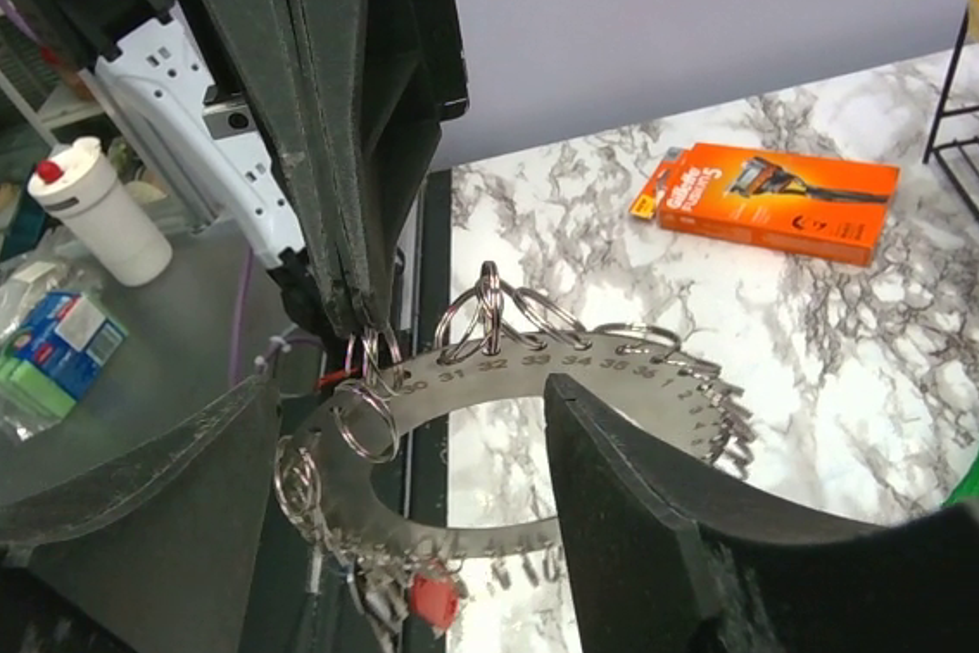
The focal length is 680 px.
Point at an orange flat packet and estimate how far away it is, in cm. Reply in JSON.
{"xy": [769, 199], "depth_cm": 59.4}
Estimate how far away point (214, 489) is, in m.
0.106
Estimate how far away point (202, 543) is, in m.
0.101
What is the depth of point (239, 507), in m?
0.118
